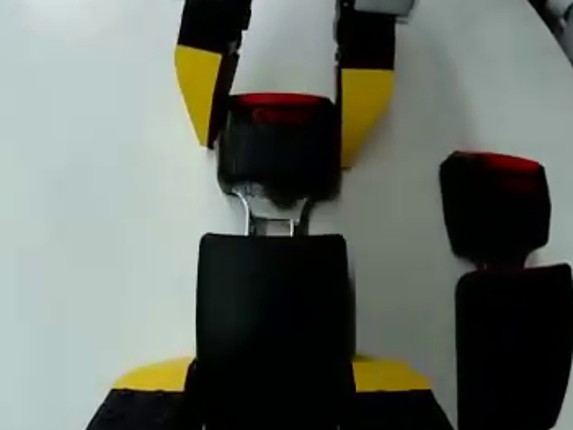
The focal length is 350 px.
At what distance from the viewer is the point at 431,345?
133 mm

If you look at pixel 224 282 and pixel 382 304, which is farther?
pixel 382 304

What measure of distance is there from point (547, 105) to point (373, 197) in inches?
6.43

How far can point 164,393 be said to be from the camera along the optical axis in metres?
0.08

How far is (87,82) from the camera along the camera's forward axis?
18.4 centimetres

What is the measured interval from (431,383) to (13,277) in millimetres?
207

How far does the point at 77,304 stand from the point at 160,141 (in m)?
0.09

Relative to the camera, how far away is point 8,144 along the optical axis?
16.8cm

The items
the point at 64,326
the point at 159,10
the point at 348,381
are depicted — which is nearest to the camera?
the point at 348,381

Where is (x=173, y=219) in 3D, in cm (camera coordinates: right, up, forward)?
(-5.1, -0.3, 15.2)

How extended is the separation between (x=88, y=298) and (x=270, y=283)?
0.301 feet

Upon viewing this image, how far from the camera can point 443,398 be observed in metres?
0.12

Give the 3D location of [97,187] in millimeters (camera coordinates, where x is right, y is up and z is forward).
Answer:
(-96, 13, 158)

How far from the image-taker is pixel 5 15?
0.754 ft

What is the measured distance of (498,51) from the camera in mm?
203

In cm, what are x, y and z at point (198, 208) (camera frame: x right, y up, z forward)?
(-4.0, 0.3, 15.5)

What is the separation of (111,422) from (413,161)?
0.17 m

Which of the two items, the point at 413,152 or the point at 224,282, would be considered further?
the point at 413,152

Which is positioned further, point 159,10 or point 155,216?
point 159,10

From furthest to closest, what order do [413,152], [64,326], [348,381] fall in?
[413,152] > [64,326] > [348,381]

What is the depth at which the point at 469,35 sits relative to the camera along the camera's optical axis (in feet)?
0.68

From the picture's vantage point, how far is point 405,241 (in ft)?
0.49

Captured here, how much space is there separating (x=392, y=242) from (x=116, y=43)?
21.6 centimetres
